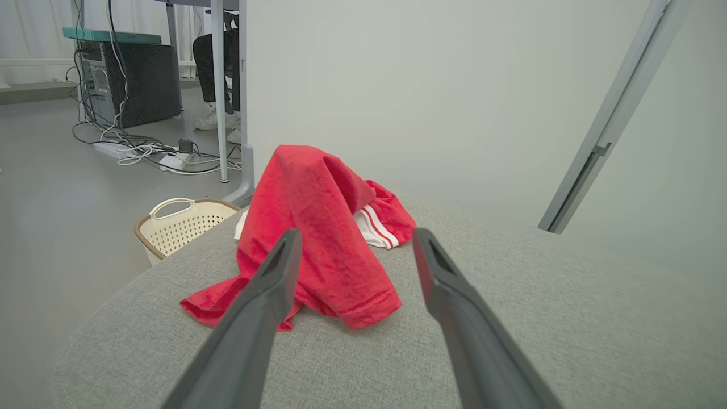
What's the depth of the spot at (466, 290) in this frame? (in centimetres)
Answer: 7.4
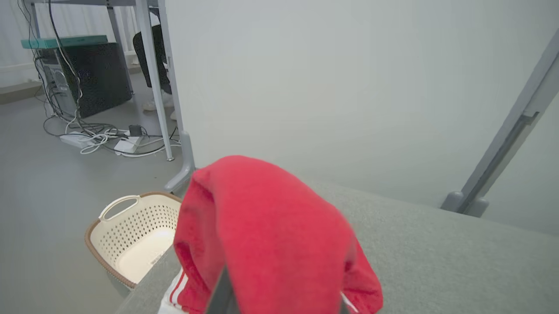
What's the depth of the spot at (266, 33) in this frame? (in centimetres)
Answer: 58.6
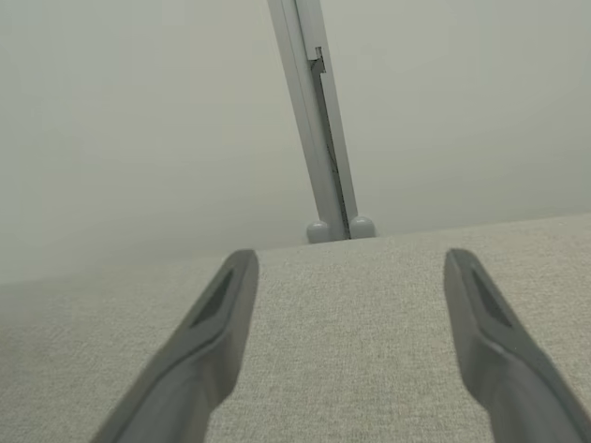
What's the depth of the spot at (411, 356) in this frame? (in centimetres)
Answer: 24.9
